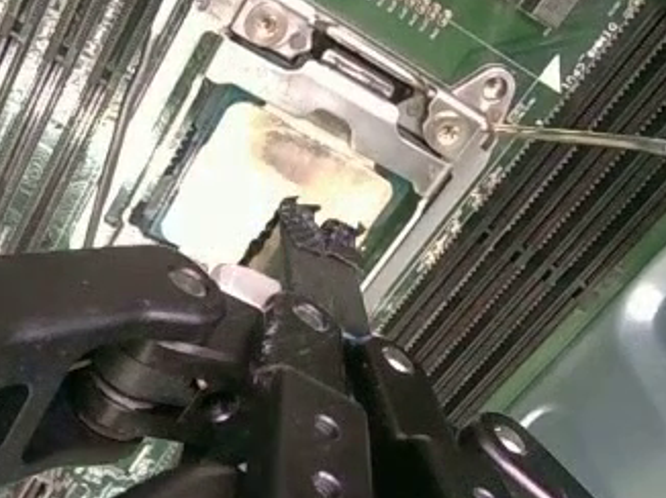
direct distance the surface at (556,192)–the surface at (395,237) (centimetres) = 3.9
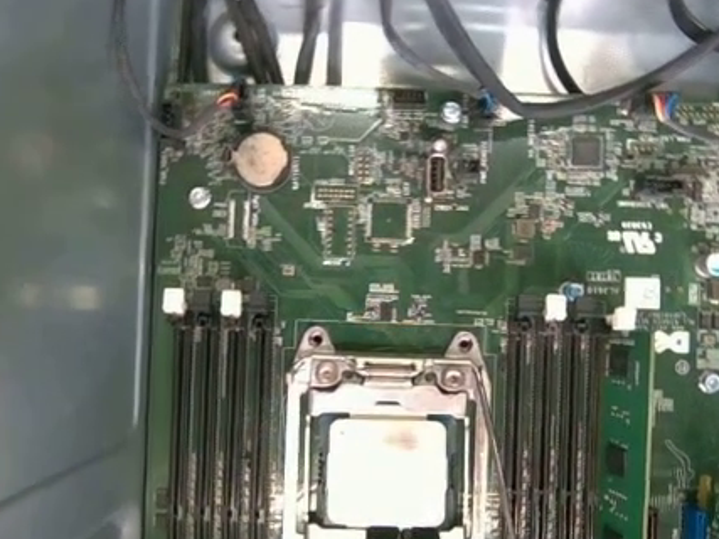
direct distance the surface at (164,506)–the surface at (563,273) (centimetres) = 17.3
